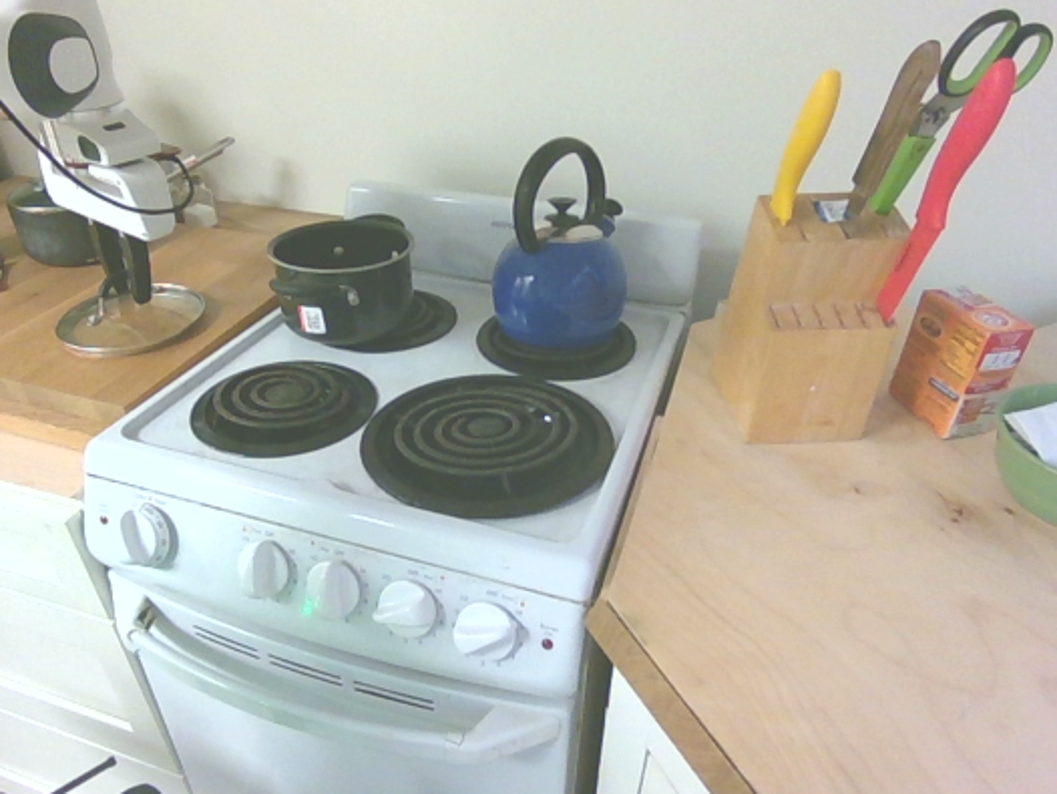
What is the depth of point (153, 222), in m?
0.80
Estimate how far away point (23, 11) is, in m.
0.66
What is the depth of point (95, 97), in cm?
76.8
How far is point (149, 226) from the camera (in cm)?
79.9
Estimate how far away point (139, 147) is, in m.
0.78
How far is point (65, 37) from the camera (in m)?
0.69
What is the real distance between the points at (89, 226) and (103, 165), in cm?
14.6
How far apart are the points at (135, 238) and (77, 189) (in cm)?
8.1
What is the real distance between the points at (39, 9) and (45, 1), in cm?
1.9
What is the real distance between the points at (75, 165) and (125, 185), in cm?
8.1
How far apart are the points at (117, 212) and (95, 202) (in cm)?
4.2
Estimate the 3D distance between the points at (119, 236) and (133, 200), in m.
0.09
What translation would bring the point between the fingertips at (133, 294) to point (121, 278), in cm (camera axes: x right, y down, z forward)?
-1.5, -1.9, 0.2
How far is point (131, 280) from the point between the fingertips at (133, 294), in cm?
4.2
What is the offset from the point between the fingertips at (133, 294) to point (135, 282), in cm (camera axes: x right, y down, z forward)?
1.9, -0.7, -3.7
